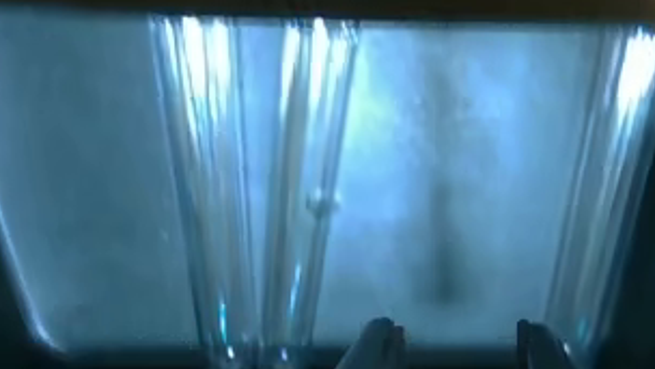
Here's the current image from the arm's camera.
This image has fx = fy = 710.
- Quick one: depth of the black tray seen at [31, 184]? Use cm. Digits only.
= 18.5
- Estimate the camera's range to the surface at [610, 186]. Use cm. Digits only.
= 17.0
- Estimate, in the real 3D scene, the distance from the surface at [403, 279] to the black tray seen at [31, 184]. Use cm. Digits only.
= 9.5
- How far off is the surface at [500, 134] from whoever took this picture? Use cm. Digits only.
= 16.6
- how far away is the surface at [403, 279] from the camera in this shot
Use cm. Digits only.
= 19.2
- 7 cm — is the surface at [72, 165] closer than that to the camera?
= No.
